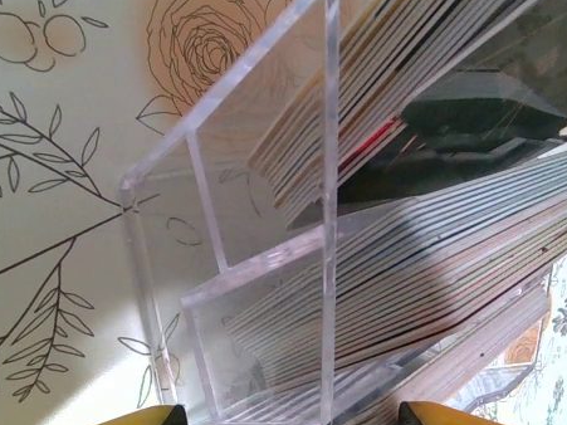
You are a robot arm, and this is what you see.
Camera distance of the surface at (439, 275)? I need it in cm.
Roughly 7.0cm from the viewpoint.
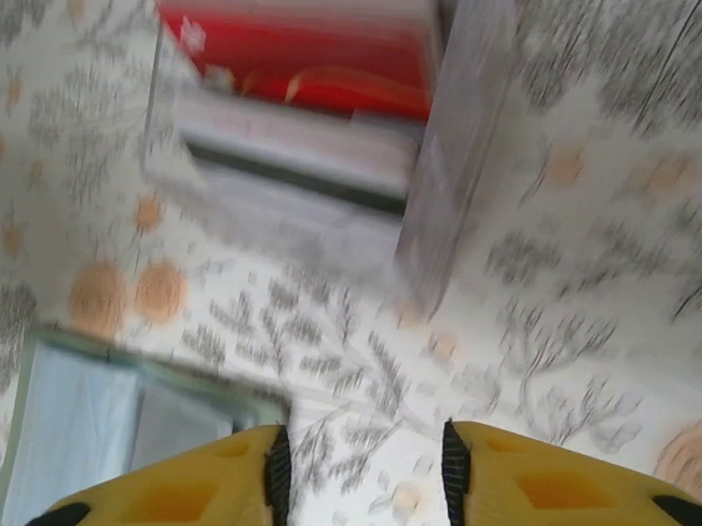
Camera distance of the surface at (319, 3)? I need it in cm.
Roughly 12.0cm from the viewpoint.
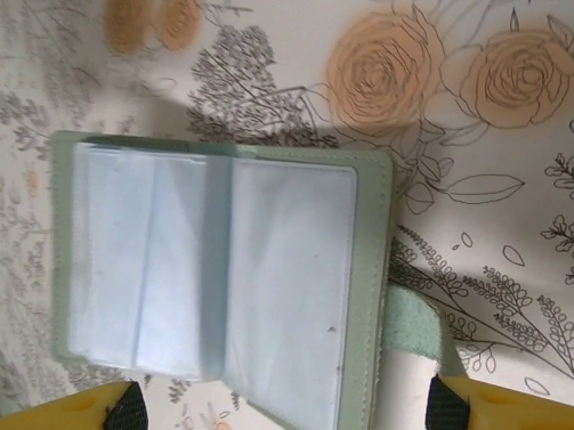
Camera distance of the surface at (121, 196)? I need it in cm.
Roughly 18.1cm from the viewpoint.
